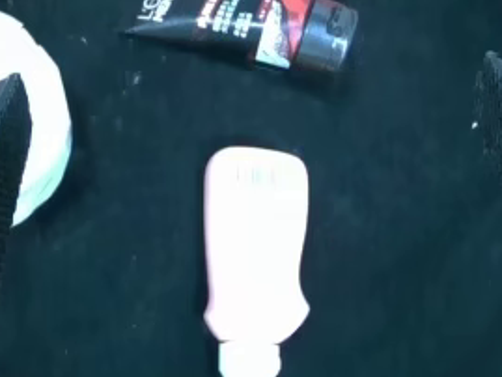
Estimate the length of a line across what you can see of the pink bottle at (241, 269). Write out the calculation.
Actual span: about 4.6 cm
Opposite edges: (206, 269), (299, 269)
Apparent span = 299 - 206 = 93 px
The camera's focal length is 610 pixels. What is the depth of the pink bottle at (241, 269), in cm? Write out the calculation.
Distance from the camera = focal length * actual span / apparent span = 610 * 4.6 / 93 = 30.2 cm
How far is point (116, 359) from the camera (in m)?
0.28
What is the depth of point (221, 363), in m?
0.28
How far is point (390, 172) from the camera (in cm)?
36.4
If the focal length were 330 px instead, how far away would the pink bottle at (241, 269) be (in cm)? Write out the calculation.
Distance from the camera = focal length * actual span / apparent span = 330 * 4.6 / 93 = 16.3 cm
